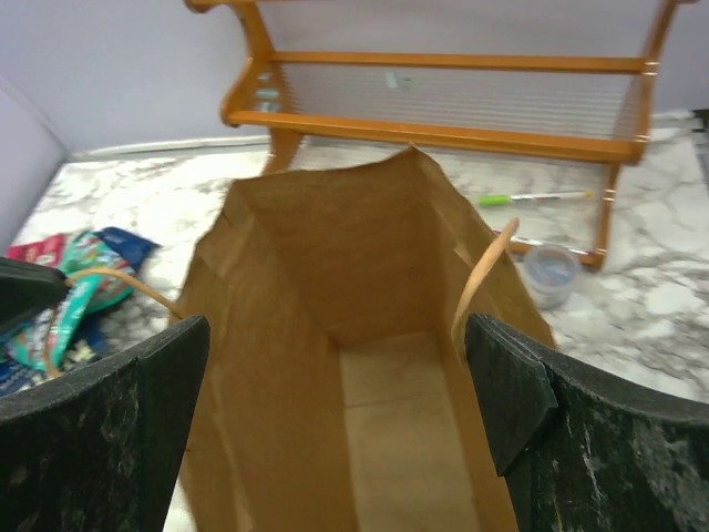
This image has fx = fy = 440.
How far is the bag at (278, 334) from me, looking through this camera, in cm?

33.3 centimetres

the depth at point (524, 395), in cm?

10.2 centimetres

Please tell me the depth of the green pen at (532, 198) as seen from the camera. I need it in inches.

23.1 inches

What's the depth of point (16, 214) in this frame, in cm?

81.8 centimetres

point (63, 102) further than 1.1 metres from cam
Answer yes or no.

no

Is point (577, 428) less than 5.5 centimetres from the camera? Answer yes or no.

no

